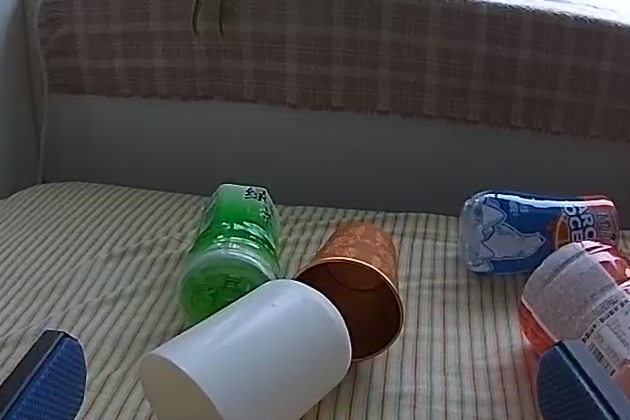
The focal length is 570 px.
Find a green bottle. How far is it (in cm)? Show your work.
Location: (235, 245)
Endpoints: (186, 254), (278, 254)
Apparent span = 278 - 186 = 92 px
Actual span: about 5.6 cm
Distance from the camera = focal length * actual span / apparent span = 570 * 5.6 / 92 = 34.7 cm
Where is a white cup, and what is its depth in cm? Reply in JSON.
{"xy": [224, 386], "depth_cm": 23.2}
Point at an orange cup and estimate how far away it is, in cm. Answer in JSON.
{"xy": [357, 266], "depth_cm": 33.1}
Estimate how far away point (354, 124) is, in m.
0.583
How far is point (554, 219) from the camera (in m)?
0.399
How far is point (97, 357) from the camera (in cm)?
32.0
